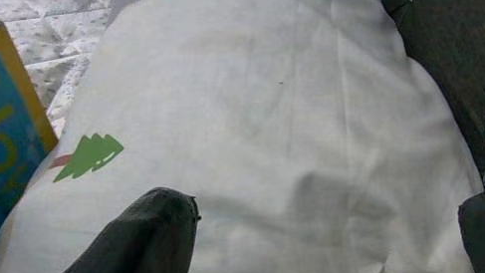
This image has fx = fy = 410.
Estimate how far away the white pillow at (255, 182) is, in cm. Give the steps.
Real span: about 29.3 cm
Edges: (35, 182), (479, 182)
Span in pixels = 479 - 35 = 444 px
Distance = focal length * real span / span in pixels = 410 * 29.3 / 444 = 27.1 cm
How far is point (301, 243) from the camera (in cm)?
23.2
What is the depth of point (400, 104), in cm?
28.1
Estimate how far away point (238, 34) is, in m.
0.314
